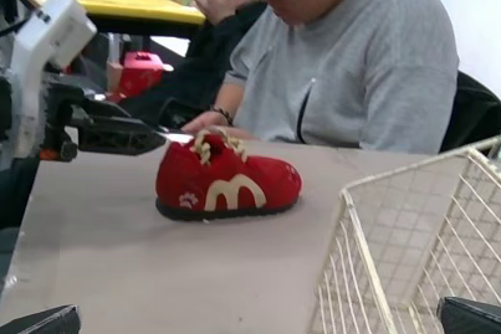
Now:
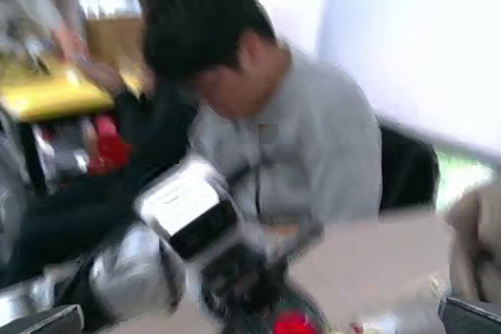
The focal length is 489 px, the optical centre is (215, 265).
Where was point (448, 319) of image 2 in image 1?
on the gripper
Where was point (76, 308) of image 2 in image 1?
on the gripper
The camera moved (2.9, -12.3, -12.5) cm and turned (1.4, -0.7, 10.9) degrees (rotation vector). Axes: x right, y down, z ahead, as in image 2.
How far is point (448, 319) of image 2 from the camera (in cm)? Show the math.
In image 1: it moves with the camera, so can't triangulate
Estimated depth ≈ 9.9 cm
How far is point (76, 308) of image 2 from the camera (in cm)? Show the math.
In image 1: it moves with the camera, so can't triangulate
Estimated depth ≈ 10.2 cm
